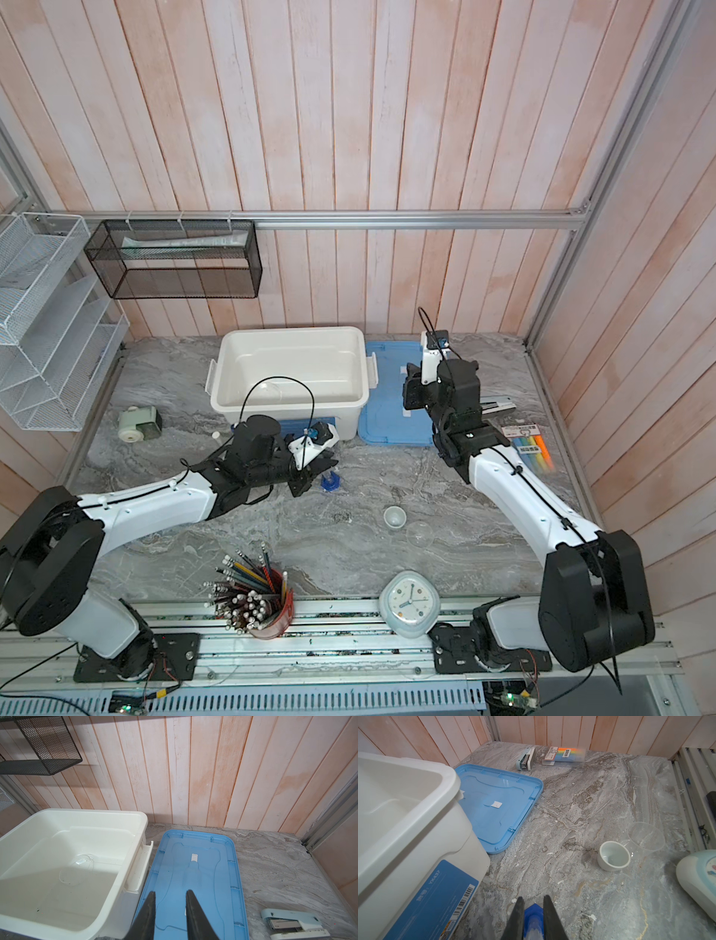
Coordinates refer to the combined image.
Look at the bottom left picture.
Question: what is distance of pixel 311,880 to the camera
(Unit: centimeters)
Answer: About 33.0 centimeters.

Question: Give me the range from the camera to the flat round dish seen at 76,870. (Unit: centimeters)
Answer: I'd say 40.2 centimeters.

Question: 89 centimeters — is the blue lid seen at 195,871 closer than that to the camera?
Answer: yes

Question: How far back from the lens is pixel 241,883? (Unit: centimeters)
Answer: 33.8 centimeters from the camera.

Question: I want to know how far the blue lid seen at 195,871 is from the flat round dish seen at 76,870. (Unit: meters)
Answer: My estimate is 0.376 meters.

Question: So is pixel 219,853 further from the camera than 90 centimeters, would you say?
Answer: no

